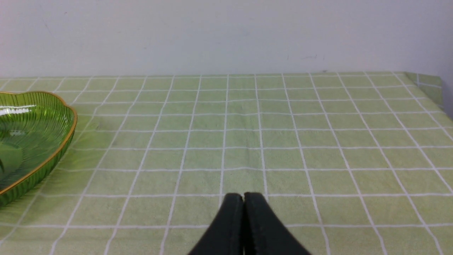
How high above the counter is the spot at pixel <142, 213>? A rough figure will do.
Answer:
0.00 metres.
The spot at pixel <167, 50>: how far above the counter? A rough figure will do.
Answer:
0.04 metres.
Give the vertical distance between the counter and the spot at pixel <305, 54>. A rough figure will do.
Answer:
0.03 metres.
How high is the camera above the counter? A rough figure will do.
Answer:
0.25 metres.
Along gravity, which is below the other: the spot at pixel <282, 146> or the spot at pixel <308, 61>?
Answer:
The spot at pixel <282, 146>.
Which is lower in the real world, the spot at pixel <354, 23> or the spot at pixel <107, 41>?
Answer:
The spot at pixel <107, 41>.
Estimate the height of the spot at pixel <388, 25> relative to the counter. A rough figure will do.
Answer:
0.08 metres.
